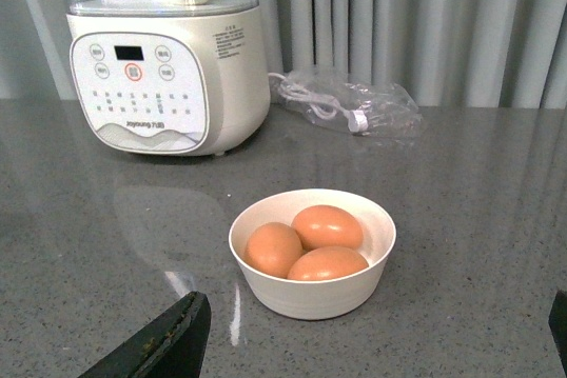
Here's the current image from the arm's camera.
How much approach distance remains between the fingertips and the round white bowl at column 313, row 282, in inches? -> 4.8 inches
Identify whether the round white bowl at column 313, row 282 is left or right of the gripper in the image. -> Left
